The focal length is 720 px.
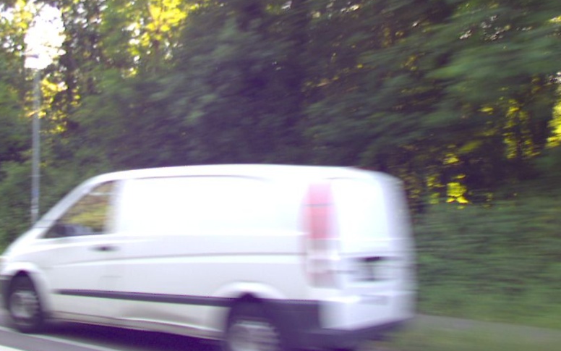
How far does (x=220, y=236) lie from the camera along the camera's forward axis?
648 centimetres

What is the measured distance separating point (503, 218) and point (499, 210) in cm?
18

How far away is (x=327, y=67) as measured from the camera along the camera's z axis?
1646cm

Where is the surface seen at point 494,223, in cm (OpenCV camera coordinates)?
(332, 75, 1206)

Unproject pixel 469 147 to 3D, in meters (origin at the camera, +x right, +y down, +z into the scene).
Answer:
(4.11, -0.61, 16.85)

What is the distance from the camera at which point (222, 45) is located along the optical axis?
14887 millimetres

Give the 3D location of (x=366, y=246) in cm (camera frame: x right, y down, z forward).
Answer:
(74, 61, 657)

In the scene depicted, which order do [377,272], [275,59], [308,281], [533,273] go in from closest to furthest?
[308,281], [377,272], [533,273], [275,59]

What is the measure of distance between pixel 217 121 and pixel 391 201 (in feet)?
29.1

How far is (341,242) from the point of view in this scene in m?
6.21

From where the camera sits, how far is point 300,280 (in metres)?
6.03

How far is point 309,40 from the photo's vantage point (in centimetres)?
1833

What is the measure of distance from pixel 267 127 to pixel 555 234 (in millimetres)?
8074

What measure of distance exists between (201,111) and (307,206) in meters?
9.67

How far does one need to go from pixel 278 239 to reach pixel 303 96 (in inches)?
509

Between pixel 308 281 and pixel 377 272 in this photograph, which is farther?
pixel 377 272

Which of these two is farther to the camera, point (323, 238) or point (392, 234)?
point (392, 234)

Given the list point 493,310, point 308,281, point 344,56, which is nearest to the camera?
point 308,281

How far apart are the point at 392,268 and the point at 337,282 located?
1040 mm

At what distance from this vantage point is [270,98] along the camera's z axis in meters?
20.7

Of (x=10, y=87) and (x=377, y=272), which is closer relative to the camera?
(x=377, y=272)

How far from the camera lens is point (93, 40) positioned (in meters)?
33.5

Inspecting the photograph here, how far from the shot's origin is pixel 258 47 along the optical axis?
55.1 feet
